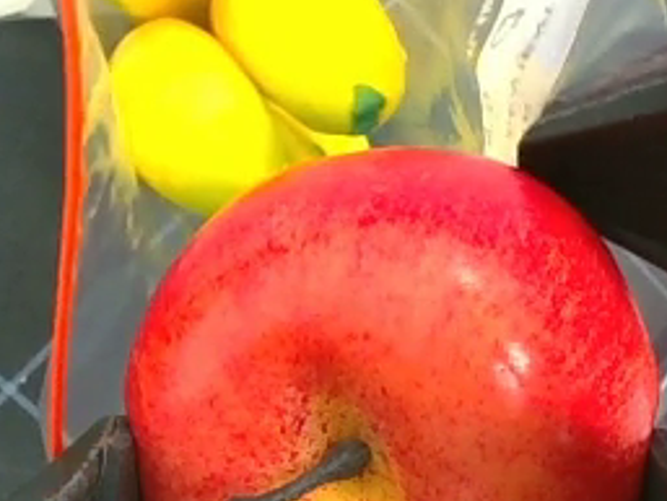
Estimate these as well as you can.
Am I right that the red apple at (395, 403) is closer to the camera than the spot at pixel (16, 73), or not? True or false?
True
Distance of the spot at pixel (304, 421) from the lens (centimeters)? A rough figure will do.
13 centimeters
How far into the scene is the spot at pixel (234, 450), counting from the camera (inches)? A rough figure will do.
5 inches
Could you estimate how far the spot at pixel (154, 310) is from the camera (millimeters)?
142 millimeters
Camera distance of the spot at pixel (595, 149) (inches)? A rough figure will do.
6 inches
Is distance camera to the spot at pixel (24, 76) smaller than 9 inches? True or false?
False
